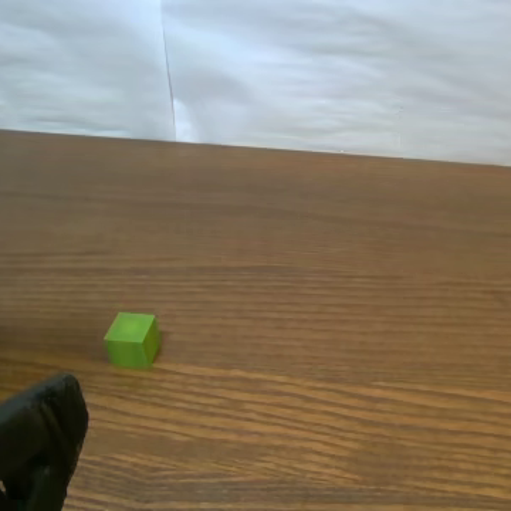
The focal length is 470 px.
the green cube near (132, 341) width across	0.037 m.
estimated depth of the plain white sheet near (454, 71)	0.571 m.
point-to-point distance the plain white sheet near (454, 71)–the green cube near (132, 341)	0.489 m.
